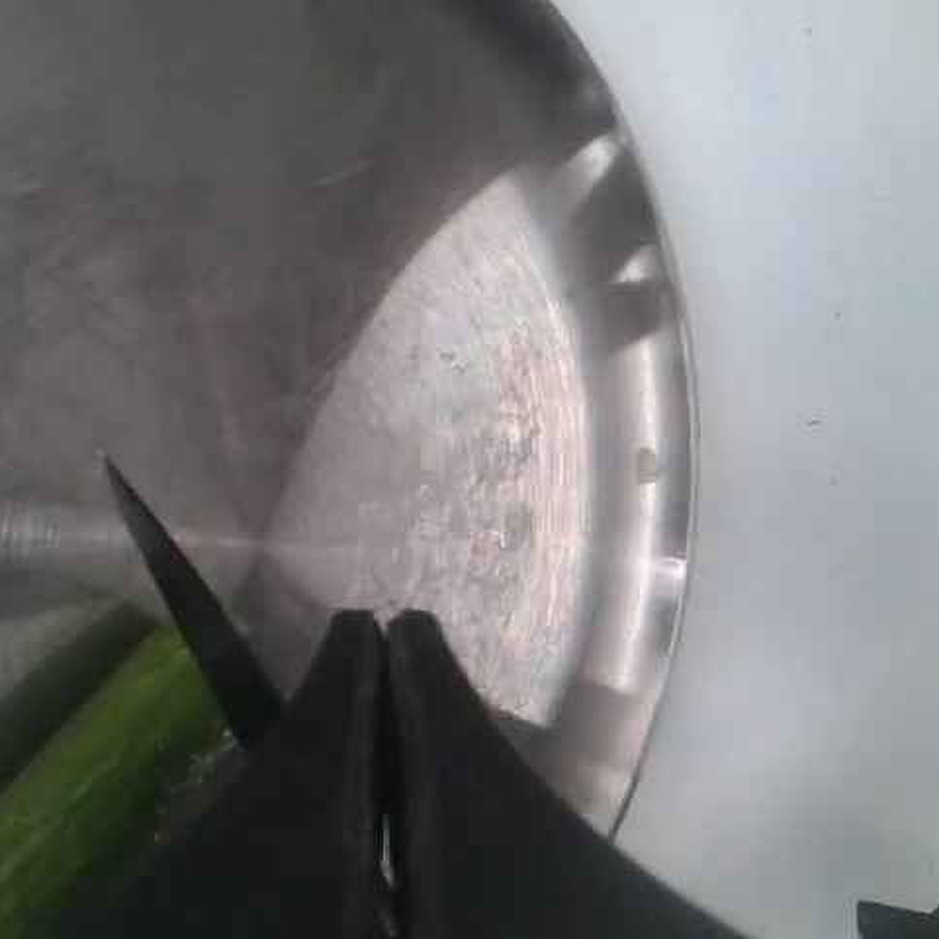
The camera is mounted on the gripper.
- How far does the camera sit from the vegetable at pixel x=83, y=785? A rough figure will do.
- 15 centimeters
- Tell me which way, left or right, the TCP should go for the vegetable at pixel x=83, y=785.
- left
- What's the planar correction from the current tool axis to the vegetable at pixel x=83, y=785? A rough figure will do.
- left by 5 centimeters / down by 3 centimeters
